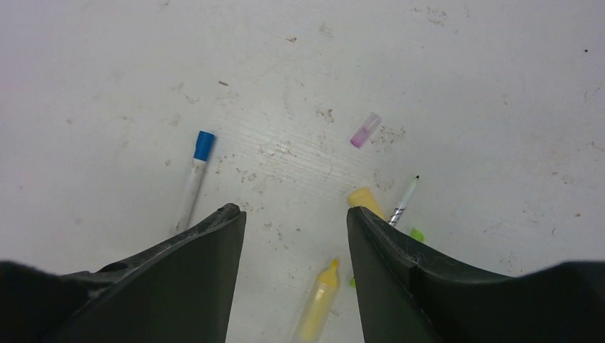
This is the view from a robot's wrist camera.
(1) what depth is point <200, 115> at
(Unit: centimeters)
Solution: Estimated at 35.3 centimeters.
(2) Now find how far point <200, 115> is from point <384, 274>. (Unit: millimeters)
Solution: About 313 millimeters apart.
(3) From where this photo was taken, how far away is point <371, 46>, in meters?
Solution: Maybe 0.341 meters.
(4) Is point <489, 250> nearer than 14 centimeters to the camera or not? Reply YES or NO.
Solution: NO
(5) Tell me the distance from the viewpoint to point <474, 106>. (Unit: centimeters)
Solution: Around 32.5 centimeters.
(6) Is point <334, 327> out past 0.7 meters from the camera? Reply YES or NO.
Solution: NO
